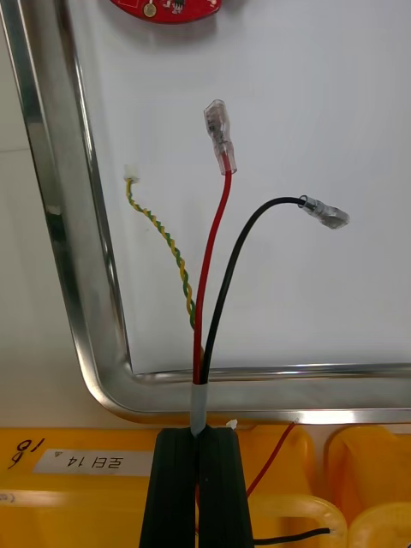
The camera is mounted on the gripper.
Question: Say the depth of the spot at pixel (62, 163). No need to be exact.
Answer: Approximately 181 millimetres.

Question: The spot at pixel (25, 54) or the spot at pixel (352, 500): which one is farther away from the camera?
Answer: The spot at pixel (352, 500).

Question: does the spot at pixel (279, 159) sit further than 420 millimetres away from the lens
Write 1 for yes and 0 for no.
Answer: 0

Question: Are the camera and the spot at pixel (104, 152) separated by more than 90 millimetres? Write 1 for yes and 0 for no.
Answer: 1

